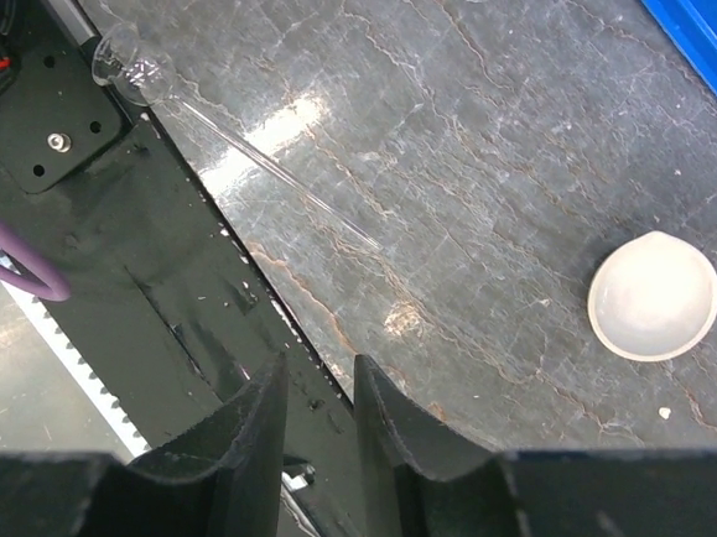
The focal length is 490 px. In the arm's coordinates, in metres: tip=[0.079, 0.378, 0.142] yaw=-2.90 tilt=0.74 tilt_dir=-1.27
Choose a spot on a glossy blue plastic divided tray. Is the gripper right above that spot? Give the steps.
Glossy blue plastic divided tray: at (694, 24)
Spot straight below the gripper: (334, 306)
Offset right in the image ≈ 0.171 m
Offset up in the image ≈ 0.140 m
Image right, in the arm's axes = (cos(yaw), sin(yaw)) = (cos(-2.90), sin(-2.90)) = (-0.971, -0.239)
Image up, in the arm's axes = (-sin(yaw), cos(yaw)) = (0.239, -0.971)
Move = offset right × image right + offset up × image up = 0.171 × (-0.971, -0.239) + 0.140 × (0.239, -0.971) = (-0.133, -0.177) m
Goal = tip + move = (0.079, 0.378) + (-0.133, -0.177) = (-0.054, 0.201) m
Length of the move = √((-0.133)² + (-0.177)²) = 0.221 m
Lined up (within 0.02 m)? 0.221 ≥ 0.02, so no
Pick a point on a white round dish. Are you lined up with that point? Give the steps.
White round dish: at (655, 291)
Spot straight below the gripper: (334, 306)
Offset right in the image ≈ 0.169 m
Offset up in the image ≈ 0.011 m
Image right, in the arm's axes = (cos(yaw), sin(yaw)) = (cos(-2.90), sin(-2.90)) = (-0.971, -0.239)
Image up, in the arm's axes = (-sin(yaw), cos(yaw)) = (0.239, -0.971)
Move = offset right × image right + offset up × image up = 0.169 × (-0.971, -0.239) + 0.011 × (0.239, -0.971) = (-0.161, -0.051) m
Goal = tip + move = (0.079, 0.378) + (-0.161, -0.051) = (-0.082, 0.327) m
Length of the move = √((-0.161)² + (-0.051)²) = 0.169 m
Lined up (within 0.02 m)? 0.169 ≥ 0.02, so no
